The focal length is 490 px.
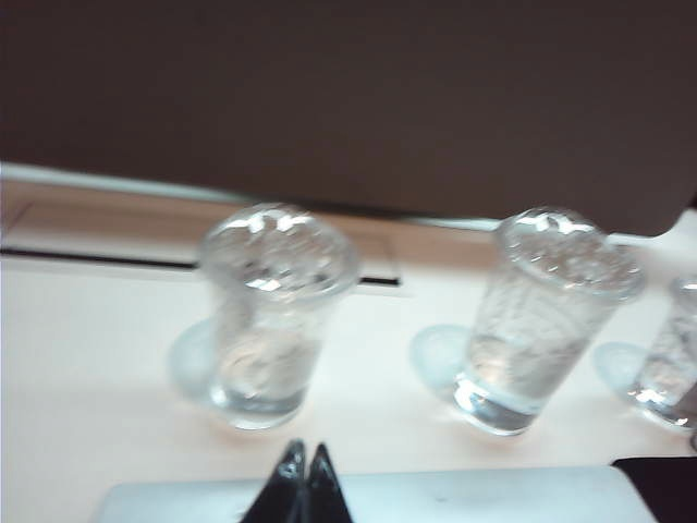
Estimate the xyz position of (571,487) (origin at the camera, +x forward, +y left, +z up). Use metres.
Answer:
(0.324, -0.139, -0.146)

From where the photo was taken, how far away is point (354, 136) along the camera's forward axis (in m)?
0.56

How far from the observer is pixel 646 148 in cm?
61.8

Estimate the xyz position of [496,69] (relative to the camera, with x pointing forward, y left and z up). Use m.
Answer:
(0.531, -0.148, 0.207)

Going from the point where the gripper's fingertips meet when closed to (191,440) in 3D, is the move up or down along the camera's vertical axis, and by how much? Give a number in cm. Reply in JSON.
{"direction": "down", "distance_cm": 7.7}

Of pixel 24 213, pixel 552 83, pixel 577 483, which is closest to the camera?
pixel 577 483

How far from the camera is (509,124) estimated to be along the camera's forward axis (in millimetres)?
574

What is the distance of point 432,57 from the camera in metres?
0.51

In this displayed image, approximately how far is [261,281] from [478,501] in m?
0.19

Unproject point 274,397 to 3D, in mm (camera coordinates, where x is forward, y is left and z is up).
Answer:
(324, 54, -88)

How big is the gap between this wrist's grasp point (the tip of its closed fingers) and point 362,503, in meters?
0.22

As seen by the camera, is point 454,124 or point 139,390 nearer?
point 139,390

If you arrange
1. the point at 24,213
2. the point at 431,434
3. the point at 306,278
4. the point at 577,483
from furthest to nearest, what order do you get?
the point at 24,213 → the point at 431,434 → the point at 577,483 → the point at 306,278

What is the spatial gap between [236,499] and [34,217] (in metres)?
0.38

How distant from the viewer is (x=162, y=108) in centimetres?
50.9

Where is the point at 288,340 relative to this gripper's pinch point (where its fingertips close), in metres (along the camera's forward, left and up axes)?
(0.197, 0.032, -0.008)

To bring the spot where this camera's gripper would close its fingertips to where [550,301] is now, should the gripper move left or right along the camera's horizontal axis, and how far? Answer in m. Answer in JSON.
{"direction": "right", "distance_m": 0.126}

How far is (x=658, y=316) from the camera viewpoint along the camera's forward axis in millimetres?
570

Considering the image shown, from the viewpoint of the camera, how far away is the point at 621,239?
737 millimetres

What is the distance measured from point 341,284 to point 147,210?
34.0 cm

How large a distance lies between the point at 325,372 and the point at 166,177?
0.31 metres

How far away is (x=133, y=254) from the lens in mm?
472

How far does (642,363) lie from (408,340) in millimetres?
238

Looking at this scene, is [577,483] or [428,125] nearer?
[577,483]

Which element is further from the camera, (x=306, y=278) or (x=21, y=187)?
(x=21, y=187)

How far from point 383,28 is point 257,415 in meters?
0.38

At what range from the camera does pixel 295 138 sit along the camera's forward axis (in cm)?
54.9
